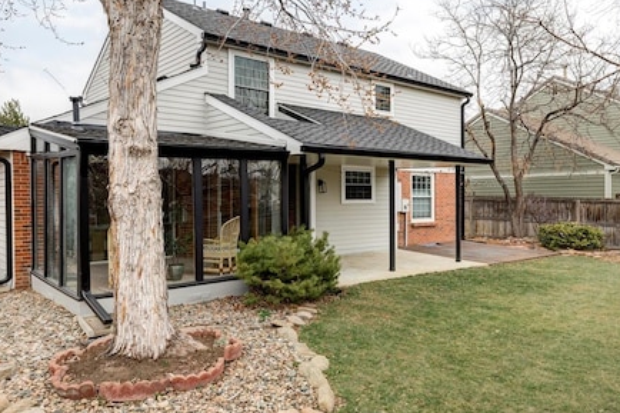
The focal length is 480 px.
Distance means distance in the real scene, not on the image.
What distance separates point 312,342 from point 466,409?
6.97 ft

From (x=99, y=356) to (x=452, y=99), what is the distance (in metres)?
12.9

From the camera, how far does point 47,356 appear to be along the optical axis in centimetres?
537

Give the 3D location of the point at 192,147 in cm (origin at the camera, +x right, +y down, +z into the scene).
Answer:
(-172, -88, 729)

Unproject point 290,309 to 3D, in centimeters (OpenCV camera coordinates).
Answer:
(-25, 149, 706)

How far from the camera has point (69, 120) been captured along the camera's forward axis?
32.0 ft

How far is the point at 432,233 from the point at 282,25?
9625 mm

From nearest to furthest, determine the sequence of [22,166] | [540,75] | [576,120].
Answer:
[22,166], [540,75], [576,120]

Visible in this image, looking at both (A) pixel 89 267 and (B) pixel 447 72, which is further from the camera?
(B) pixel 447 72

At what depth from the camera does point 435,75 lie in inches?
650

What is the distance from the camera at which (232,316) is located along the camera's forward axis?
681 centimetres

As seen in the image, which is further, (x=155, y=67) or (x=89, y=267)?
(x=89, y=267)

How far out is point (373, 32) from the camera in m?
5.82

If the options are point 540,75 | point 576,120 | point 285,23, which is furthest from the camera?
point 576,120

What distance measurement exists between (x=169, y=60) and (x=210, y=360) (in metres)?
9.05

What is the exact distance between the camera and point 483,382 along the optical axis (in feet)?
14.9

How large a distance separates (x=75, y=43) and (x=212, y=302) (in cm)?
440

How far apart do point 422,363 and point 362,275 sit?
15.4ft

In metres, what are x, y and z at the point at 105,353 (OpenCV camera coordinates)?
(-1.98, 1.43, 4.95)

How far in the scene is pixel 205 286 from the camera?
780cm

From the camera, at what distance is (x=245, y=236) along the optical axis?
8.08 meters

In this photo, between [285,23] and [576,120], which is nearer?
[285,23]

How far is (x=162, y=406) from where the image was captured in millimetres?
4090
